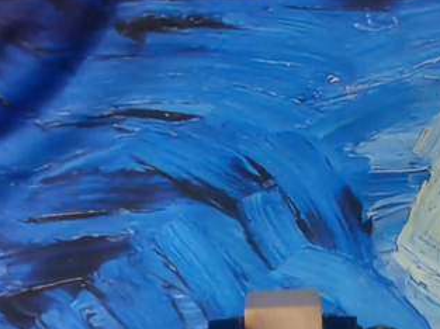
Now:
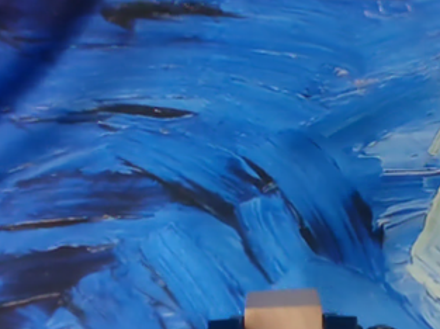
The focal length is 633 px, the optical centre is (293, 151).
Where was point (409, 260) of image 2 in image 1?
[395, 249]
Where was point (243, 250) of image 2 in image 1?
[246, 240]
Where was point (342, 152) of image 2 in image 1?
[334, 152]
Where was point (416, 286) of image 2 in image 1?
[401, 271]
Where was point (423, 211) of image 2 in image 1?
[408, 205]
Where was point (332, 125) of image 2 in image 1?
[325, 127]
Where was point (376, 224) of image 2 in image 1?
[365, 216]
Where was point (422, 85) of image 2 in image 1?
[407, 90]
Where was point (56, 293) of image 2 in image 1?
[80, 277]
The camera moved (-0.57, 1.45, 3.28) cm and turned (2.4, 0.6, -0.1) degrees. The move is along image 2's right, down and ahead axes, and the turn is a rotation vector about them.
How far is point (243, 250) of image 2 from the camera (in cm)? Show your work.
Match in image 1: (246, 240)
Lens distortion: small
Without the rotation = (246, 240) rotated by (-2.4, -0.6, 0.1) degrees = (239, 267)
Disparity in y = 267 - 250 = 17 px
Pixels from centre = 267 - 151 = 116 px
Depth = (focal length × move down - pixels from centre × move ahead) / disparity = (633 × 1.45 - 116 × 3.28) / 17 = (917.85 - 380.48) / 17 = 537.37 / 17 = 31.6 cm
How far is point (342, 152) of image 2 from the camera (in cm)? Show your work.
Match in image 1: (334, 152)
Lens distortion: small
Without the rotation = (334, 152) rotated by (-2.4, -0.6, 0.1) degrees = (327, 179)
Disparity in y = 179 - 152 = 27 px
Pixels from centre = 179 - 151 = 28 px
Depth = (focal length × move down - pixels from centre × move ahead) / disparity = (633 × 1.45 - 28 × 3.28) / 27 = (917.85 - 91.84) / 27 = 826.01 / 27 = 30.6 cm
